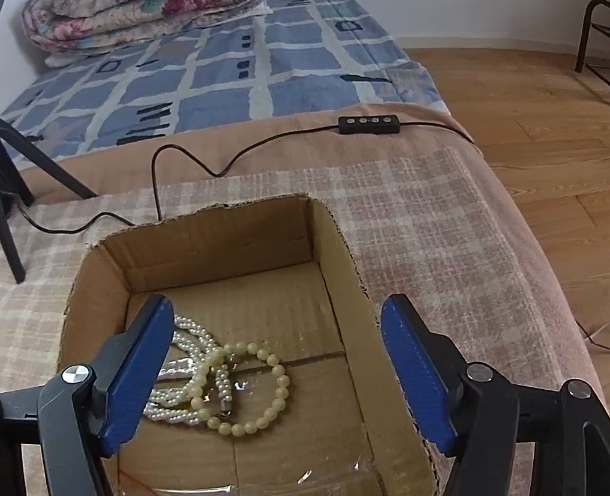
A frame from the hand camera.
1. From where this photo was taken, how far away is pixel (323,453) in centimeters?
Approximately 18.6 cm.
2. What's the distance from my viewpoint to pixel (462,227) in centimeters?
It's 28.1 cm away.
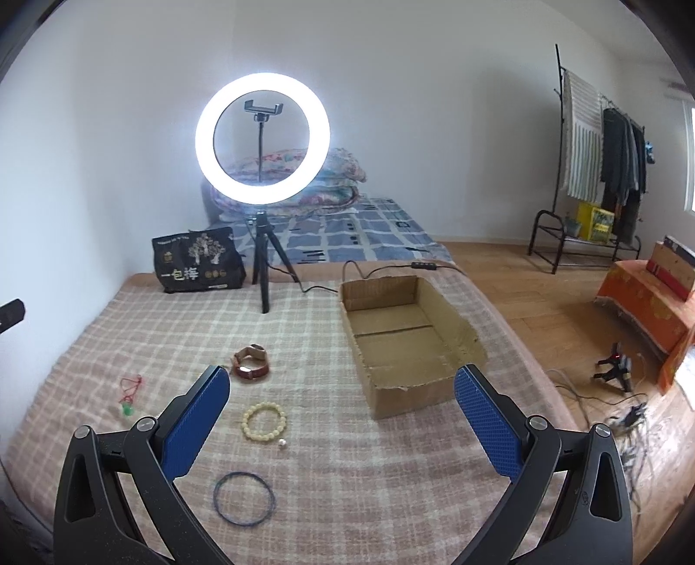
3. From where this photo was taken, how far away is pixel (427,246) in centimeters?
Approximately 86.5 cm.
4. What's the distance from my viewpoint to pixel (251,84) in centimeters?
It's 34.6 cm away.
